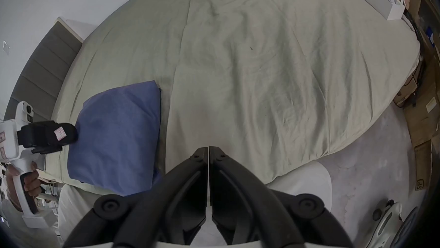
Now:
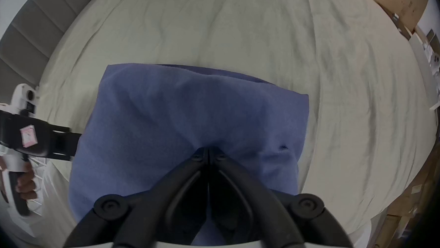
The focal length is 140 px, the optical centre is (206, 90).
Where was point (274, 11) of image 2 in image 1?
[161, 39]
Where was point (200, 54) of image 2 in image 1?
[124, 82]
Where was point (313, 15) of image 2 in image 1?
[187, 25]
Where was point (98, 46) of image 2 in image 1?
[82, 97]
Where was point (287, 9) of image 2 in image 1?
[169, 32]
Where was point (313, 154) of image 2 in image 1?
[173, 109]
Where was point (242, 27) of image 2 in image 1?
[142, 59]
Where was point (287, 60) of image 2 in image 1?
[160, 66]
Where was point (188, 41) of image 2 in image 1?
[120, 78]
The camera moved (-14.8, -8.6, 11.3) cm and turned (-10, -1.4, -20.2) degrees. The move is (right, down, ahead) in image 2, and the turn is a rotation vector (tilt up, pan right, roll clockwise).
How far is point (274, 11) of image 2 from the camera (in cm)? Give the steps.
Same point in image 1: (161, 39)
Lens distortion: too large to triangulate
Estimated depth ≈ 17.6 cm
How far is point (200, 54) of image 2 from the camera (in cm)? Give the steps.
Same point in image 1: (124, 82)
Lens distortion: too large to triangulate
Estimated depth ≈ 16.7 cm
